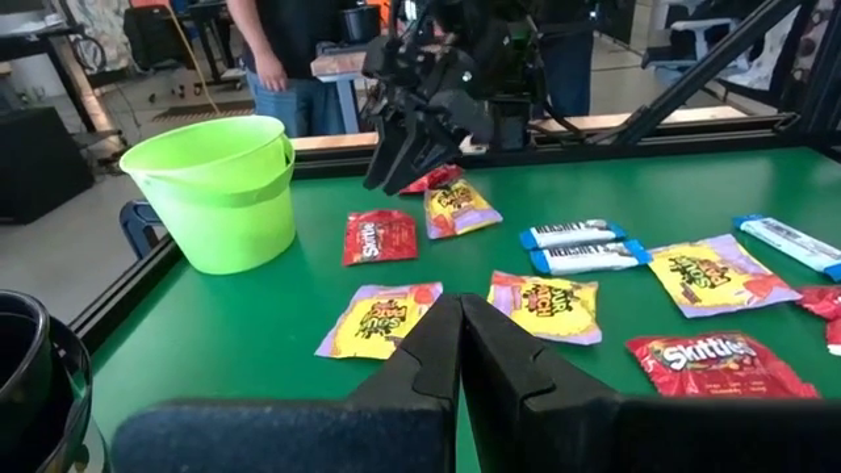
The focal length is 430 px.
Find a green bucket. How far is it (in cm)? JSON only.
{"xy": [208, 170], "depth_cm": 34.1}
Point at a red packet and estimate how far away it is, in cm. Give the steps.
Position in the image: (381, 241)
Opposite edges: (345, 239), (414, 232)
Apparent size = √((414 − 345)² + (239 − 232)²) = 69 px
Actual size ≈ 7.0 cm
Depth = focal length × actual size ÷ apparent size = 430 × 7.0 ÷ 69 = 43.6 cm
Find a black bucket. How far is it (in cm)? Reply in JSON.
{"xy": [45, 360], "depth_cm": 17.7}
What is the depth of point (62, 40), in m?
3.509
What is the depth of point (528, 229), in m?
0.420
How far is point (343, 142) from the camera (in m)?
0.697
